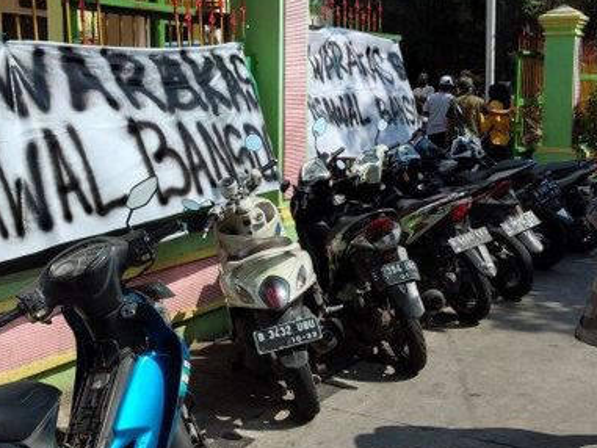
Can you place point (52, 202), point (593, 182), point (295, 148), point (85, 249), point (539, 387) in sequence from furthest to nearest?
1. point (593, 182)
2. point (295, 148)
3. point (539, 387)
4. point (52, 202)
5. point (85, 249)

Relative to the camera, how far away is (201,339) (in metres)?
5.46

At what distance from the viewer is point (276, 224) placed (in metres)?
4.70

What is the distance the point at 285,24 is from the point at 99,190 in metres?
2.19

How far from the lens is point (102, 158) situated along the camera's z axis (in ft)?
14.3

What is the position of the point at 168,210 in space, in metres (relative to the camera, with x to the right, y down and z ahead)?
(-0.74, -0.08, 4.89)

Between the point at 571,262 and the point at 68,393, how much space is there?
5090 millimetres

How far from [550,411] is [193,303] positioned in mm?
2138

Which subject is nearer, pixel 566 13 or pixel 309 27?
pixel 309 27

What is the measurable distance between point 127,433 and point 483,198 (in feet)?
12.1

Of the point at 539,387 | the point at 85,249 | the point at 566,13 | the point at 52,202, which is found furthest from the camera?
the point at 566,13

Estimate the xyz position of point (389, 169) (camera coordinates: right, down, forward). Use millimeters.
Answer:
(648, -391, 6279)

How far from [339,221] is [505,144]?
18.3 feet

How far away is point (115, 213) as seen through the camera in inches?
174

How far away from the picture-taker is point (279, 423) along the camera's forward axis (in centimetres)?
435

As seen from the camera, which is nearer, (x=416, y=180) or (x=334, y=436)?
(x=334, y=436)

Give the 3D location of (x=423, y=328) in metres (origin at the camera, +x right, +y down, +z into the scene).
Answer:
(0.83, 0.69, 5.91)

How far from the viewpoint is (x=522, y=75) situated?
477 inches

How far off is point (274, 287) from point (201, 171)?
118cm

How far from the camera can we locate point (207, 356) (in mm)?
5255

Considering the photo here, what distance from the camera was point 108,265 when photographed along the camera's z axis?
2.88m

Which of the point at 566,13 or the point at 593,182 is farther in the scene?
the point at 566,13

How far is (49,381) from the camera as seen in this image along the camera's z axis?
431 centimetres
